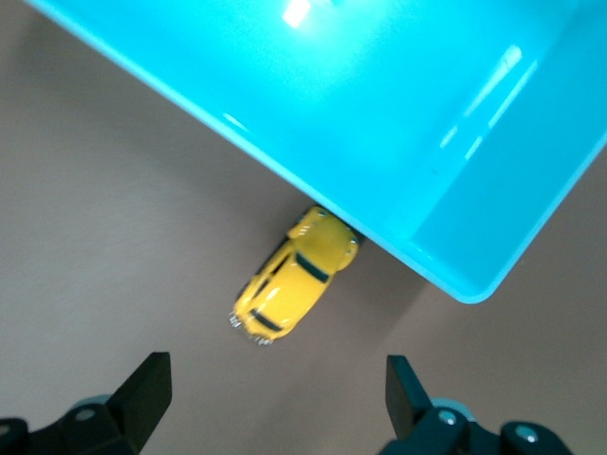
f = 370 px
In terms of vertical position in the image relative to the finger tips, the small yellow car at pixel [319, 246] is further up.
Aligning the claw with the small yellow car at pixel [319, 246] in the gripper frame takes 0.8 inches right and 1.4 inches up.
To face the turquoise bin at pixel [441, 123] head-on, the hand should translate 4.6 inches right and 5.0 inches up.
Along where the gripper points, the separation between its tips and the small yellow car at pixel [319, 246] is 4.3 inches.
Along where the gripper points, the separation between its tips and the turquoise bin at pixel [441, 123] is 5.2 inches.
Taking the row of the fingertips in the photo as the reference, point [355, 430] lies below it.
